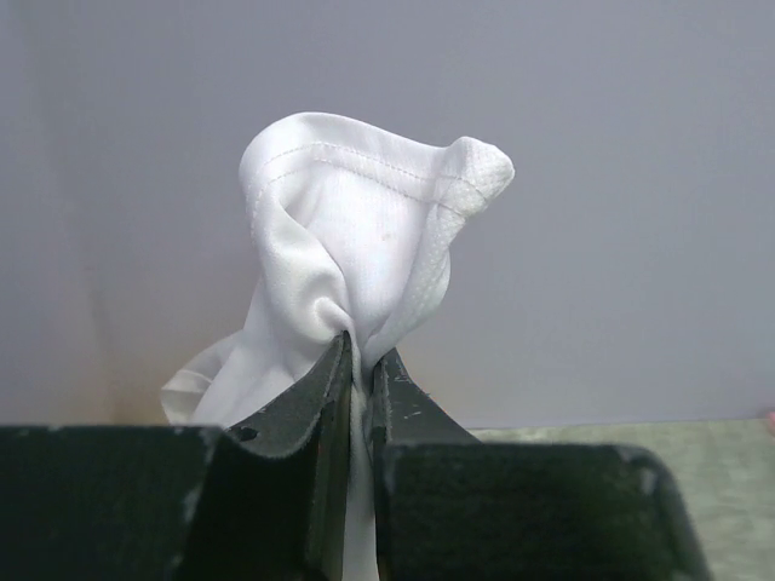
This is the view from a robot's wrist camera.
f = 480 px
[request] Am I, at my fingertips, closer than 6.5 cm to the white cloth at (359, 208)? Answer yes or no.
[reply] yes
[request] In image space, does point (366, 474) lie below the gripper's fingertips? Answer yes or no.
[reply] yes
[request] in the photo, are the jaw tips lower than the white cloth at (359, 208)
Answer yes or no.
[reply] yes
